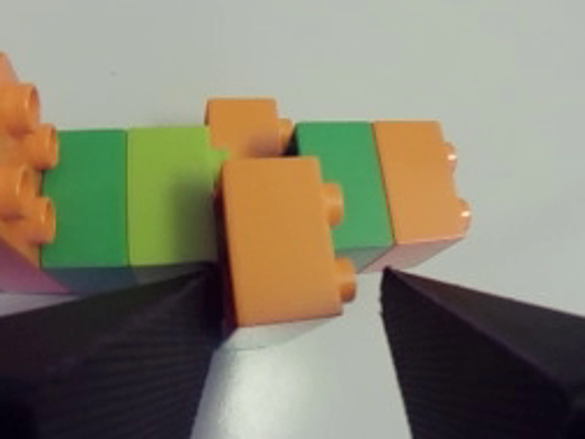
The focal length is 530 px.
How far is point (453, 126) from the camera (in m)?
0.226
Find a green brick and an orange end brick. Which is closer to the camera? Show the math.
Green brick: at (337, 142), depth ≈ 13.9 cm
Orange end brick: at (291, 277), depth ≈ 11.8 cm
Depths: 11.8 < 13.9
Closer: orange end brick
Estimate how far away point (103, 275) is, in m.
0.105
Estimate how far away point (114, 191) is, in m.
0.104
